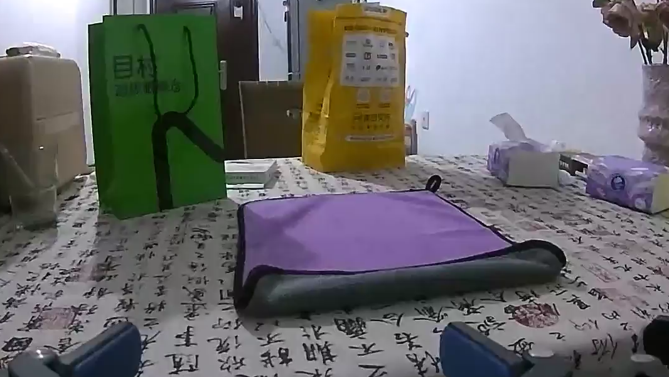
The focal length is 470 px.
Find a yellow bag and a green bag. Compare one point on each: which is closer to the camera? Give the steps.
Yellow bag: pixel (355, 68), depth ≈ 79.5 cm
Green bag: pixel (153, 68), depth ≈ 58.3 cm
Comparison: 58.3 < 79.5
Answer: green bag
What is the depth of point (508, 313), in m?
0.330
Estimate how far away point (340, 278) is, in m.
0.361
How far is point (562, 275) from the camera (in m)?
0.388
